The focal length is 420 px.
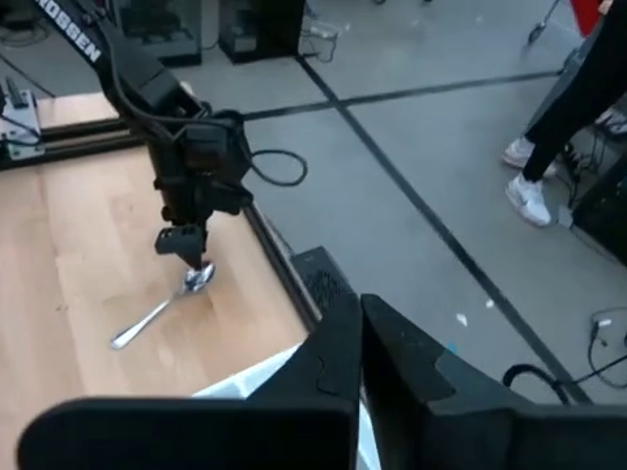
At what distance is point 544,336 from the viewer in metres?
1.759

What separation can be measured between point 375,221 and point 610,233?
4.085 ft

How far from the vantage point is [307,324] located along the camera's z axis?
2.094ft

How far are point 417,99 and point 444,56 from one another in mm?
768

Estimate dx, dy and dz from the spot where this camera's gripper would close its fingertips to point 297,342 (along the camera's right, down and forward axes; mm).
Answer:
(-36, 140, 516)

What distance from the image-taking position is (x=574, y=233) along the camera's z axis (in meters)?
2.225

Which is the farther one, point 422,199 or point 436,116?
point 436,116

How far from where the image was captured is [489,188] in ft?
7.661

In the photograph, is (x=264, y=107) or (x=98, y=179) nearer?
(x=98, y=179)

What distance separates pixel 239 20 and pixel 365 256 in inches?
69.32

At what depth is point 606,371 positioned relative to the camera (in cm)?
170.1

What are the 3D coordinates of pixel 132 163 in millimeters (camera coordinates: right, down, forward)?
(-336, -132, 790)

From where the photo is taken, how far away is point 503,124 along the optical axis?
279.8cm

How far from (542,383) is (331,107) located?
182.0cm

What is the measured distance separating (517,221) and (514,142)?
0.597 m

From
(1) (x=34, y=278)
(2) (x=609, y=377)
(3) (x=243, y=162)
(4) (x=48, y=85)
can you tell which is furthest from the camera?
(4) (x=48, y=85)

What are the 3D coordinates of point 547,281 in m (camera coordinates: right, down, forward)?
(1.107, 0.219, 1.967)

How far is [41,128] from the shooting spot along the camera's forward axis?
773 millimetres

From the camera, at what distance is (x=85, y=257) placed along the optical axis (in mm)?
651

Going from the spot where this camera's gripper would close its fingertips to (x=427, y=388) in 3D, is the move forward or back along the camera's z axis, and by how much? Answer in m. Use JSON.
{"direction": "back", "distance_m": 0.047}

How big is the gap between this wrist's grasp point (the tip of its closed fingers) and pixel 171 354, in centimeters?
53.5

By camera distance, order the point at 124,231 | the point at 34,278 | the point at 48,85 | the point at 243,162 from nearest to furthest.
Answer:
the point at 243,162, the point at 34,278, the point at 124,231, the point at 48,85

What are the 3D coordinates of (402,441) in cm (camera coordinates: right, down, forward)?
(1.5, 3.4, 6.8)

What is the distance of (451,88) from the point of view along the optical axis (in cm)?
297.4

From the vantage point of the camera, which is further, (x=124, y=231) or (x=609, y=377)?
(x=609, y=377)

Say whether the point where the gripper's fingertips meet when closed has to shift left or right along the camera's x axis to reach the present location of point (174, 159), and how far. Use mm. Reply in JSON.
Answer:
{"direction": "left", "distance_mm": 188}

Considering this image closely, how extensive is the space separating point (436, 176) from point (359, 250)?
0.749m
